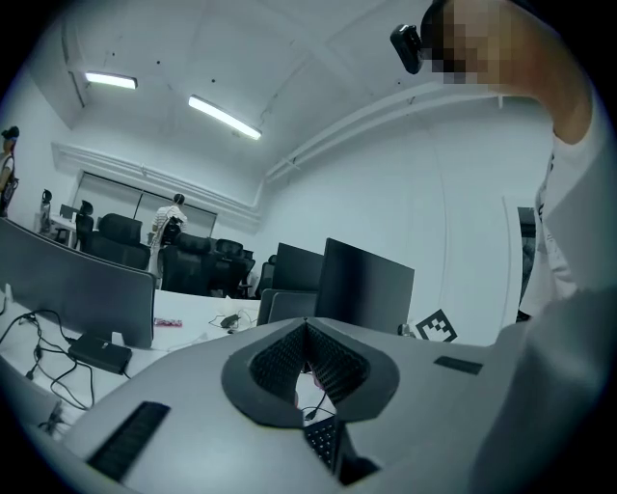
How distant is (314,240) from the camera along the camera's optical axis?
6.803 ft

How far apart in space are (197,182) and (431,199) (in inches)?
150.41

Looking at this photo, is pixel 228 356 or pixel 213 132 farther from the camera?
pixel 213 132

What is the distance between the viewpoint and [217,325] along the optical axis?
60.2 centimetres

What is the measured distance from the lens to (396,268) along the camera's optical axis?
1.790 feet

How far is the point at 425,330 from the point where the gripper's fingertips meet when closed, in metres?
0.191

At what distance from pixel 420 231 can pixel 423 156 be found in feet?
2.679

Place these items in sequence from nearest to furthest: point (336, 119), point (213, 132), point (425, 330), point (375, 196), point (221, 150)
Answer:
point (425, 330) < point (375, 196) < point (336, 119) < point (213, 132) < point (221, 150)

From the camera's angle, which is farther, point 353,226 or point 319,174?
point 319,174

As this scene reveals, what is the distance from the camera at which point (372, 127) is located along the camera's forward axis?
1.671 metres

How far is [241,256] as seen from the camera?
1598 mm

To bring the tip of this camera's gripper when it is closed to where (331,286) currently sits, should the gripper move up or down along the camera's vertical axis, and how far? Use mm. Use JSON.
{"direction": "down", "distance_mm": 46}

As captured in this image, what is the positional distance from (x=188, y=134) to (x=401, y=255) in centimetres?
437.6

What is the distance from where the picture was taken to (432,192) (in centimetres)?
103.0

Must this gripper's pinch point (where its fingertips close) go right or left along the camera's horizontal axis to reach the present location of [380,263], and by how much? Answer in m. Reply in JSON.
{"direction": "right", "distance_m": 0.252}

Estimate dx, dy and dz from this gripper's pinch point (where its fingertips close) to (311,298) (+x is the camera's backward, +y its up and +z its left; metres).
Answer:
(-0.539, -0.181, -0.019)

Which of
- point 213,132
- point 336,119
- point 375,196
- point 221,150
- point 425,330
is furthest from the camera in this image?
point 221,150

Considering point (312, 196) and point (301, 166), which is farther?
point (301, 166)

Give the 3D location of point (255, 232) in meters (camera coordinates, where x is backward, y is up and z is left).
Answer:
(-3.682, 0.412, 1.307)

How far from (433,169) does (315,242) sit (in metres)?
1.636

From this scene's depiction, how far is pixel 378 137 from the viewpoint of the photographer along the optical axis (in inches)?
62.13

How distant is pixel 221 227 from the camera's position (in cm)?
312.9

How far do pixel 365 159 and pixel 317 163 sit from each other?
1063mm

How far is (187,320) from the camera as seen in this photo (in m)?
0.544

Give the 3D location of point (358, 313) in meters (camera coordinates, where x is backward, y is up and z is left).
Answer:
(-0.418, -0.204, -0.162)

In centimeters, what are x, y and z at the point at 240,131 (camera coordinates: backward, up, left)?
(-189.1, 189.8, 106.8)

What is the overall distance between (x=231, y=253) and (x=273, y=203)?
2.237 meters
